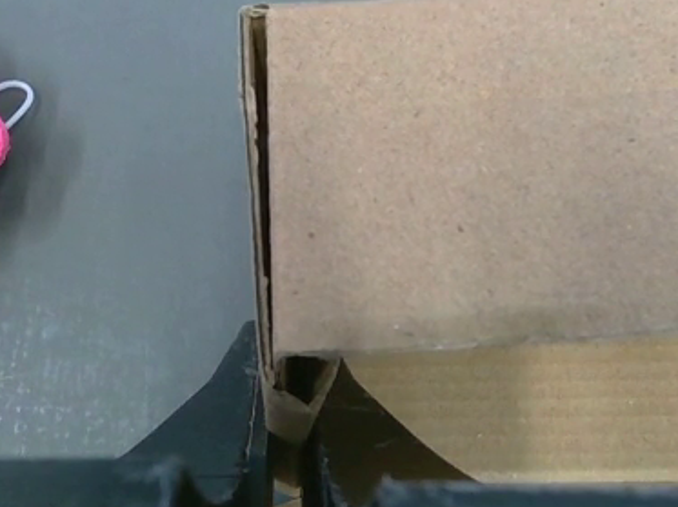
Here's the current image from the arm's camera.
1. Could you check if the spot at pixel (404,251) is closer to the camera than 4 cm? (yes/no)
No.
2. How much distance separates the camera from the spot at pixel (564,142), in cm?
Maybe 7.9 cm.
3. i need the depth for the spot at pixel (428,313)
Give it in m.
0.073 m from the camera.
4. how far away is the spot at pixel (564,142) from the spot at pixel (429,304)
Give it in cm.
Approximately 2.4 cm.
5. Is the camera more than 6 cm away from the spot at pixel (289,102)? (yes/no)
Yes.
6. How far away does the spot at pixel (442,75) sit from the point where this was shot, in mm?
Somewhere near 82 mm.
